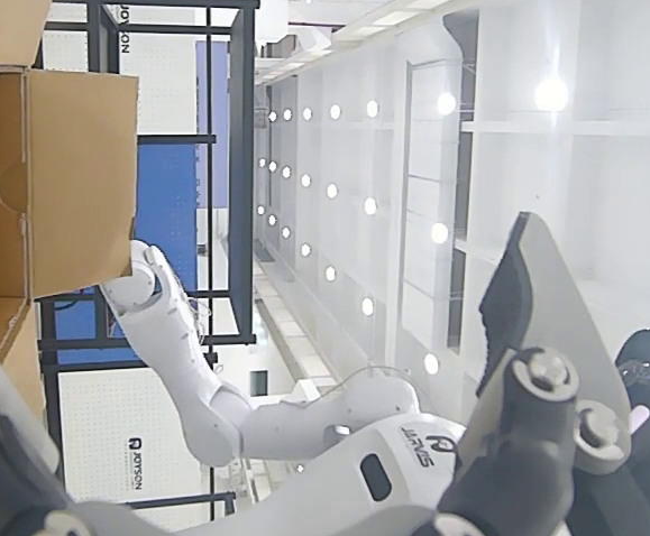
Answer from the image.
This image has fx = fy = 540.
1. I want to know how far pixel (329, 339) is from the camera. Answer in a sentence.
In camera coordinates, pixel (329, 339) has a depth of 772.5 centimetres.
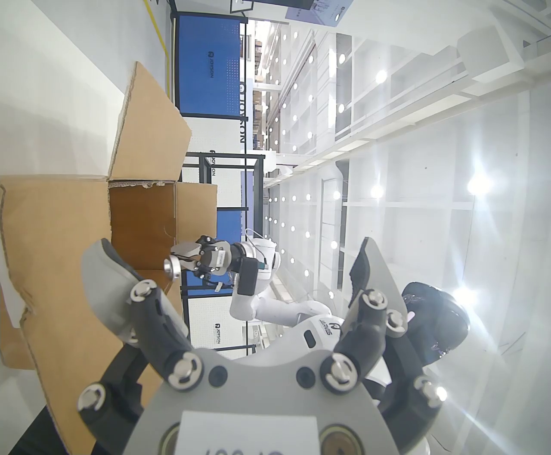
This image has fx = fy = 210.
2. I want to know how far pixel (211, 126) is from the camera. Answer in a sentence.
In camera coordinates, pixel (211, 126) has a depth of 300.7 centimetres.
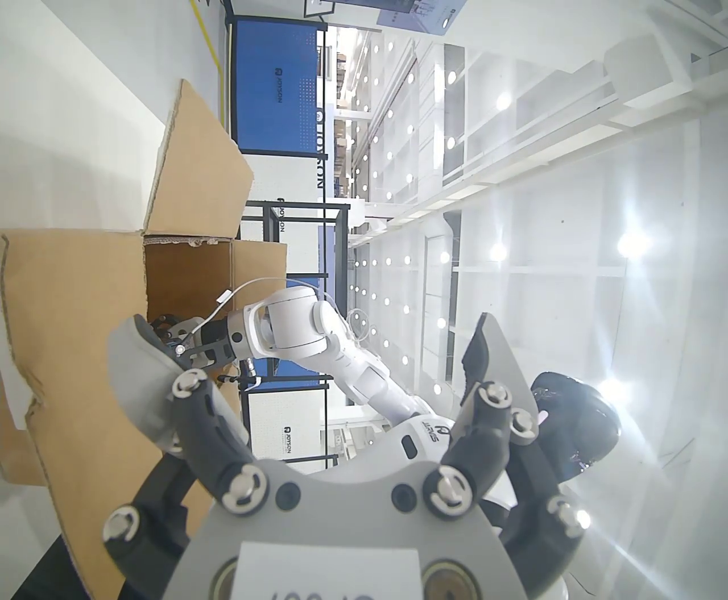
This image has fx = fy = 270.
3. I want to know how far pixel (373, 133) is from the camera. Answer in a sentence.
In camera coordinates, pixel (373, 133) has a depth of 681.1 centimetres.
